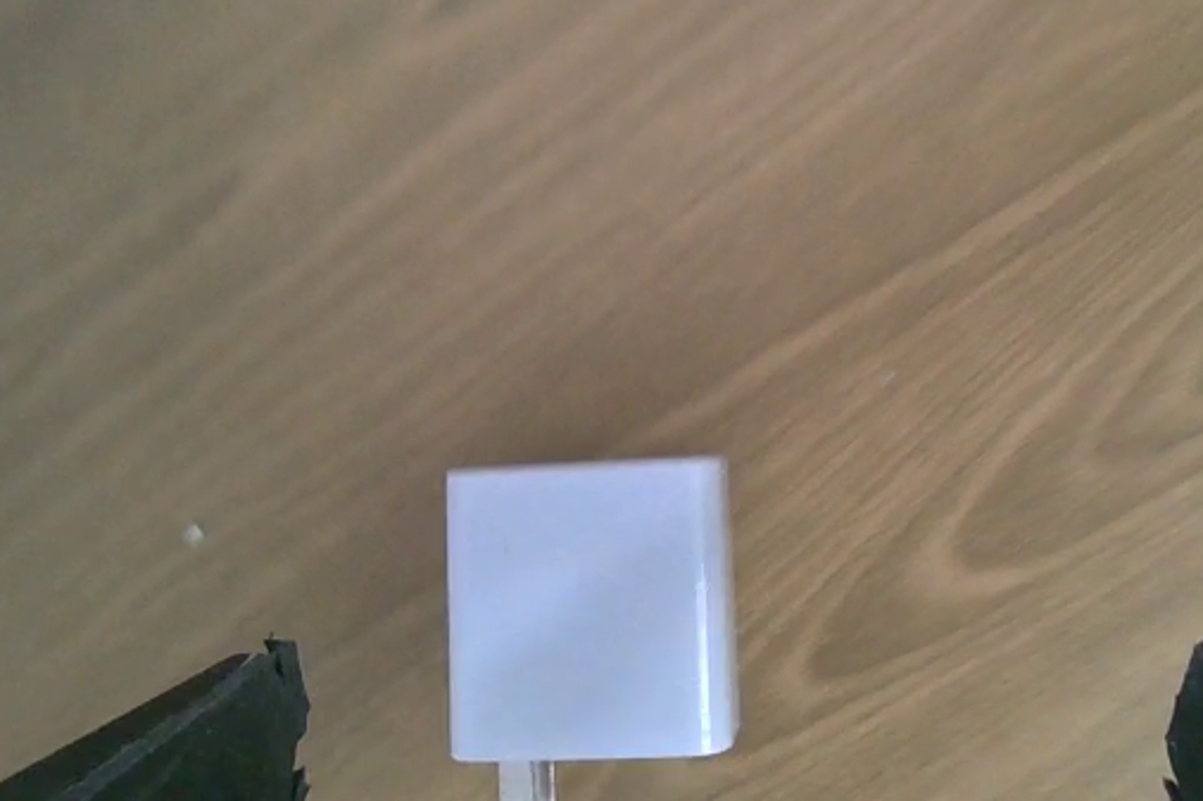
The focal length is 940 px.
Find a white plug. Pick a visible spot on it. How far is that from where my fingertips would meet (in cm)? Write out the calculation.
Where the fingertips would meet: at (733, 708), depth ~ 9.5 cm
White plug: at (593, 609), depth ~ 16.0 cm
Forward = object depth - fingertip depth = 16.0 - 9.5 = 6.5 cm
Right of the fingertips ~ -2.4 cm
Down from the fingertips ~ 0.6 cm
Total distance = sqrt(forward**2 + right**2 + down**2) = sqrt(6.5**2 + (-2.4)**2 + 0.6**2) = 7.0 cm
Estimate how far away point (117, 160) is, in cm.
21.2
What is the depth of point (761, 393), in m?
0.19
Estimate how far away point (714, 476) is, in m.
0.17
